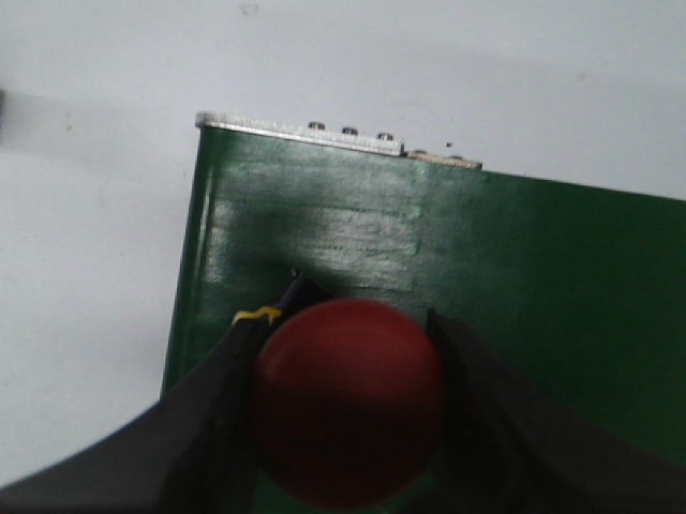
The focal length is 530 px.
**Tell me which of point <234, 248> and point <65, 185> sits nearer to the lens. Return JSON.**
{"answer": "point <234, 248>"}

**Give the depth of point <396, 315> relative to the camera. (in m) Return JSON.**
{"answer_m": 0.108}

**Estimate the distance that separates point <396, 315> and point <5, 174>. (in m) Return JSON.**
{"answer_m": 0.232}

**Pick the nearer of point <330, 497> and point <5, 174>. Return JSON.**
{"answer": "point <330, 497>"}

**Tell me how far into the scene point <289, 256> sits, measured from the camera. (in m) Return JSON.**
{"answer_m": 0.202}

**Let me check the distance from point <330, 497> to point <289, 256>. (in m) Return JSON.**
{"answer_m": 0.114}

